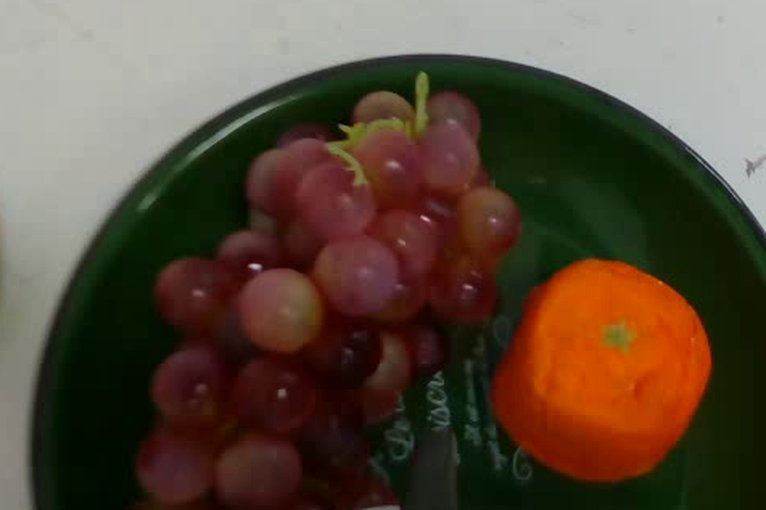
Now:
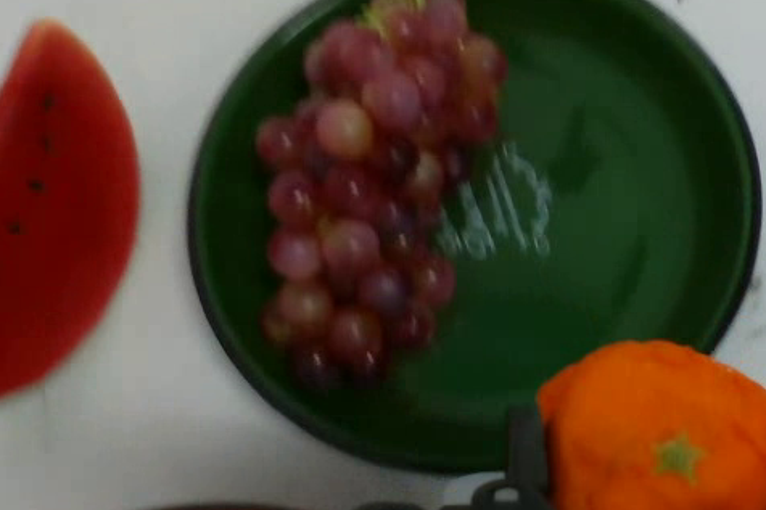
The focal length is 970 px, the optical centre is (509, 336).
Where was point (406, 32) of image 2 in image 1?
[394, 168]
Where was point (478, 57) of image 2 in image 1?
[484, 212]
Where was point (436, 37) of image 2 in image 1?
[434, 179]
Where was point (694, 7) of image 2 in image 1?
[763, 182]
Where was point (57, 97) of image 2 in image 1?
out of view
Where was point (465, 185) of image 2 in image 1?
[436, 375]
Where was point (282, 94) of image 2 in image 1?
[209, 205]
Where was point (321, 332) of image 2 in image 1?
out of view
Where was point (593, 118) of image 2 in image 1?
hidden
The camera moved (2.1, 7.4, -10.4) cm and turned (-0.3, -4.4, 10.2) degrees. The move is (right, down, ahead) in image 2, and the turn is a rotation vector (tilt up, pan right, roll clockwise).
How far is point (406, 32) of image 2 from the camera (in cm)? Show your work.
Match in image 1: (394, 168)
Lens distortion: small
Corrected for the turn = (394, 168) rotated by (0.3, 4.4, -10.2) degrees = (440, 180)
Disparity in y = 180 - 32 = 148 px
Pixels from centre = 180 - 336 = -156 px
Depth = (focal length · move down - pixels from centre · move ahead) / disparity = (970 · 7.4 - (-156) · (-10.4)) / 148 = (7178 - 1622.4) / 148 = 5555.6 / 148 = 37.5 cm
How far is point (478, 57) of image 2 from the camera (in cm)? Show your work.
Match in image 1: (484, 212)
Lens distortion: small
Corrected for the turn = (484, 212) rotated by (0.3, 4.4, -10.2) degrees = (536, 207)
Disparity in y = 207 - 57 = 150 px
Pixels from centre = 207 - 336 = -129 px
Depth = (focal length · move down - pixels from centre · move ahead) / disparity = (970 · 7.4 - (-129) · (-10.4)) / 150 = (7178 - 1341.6) / 150 = 5836.4 / 150 = 38.9 cm
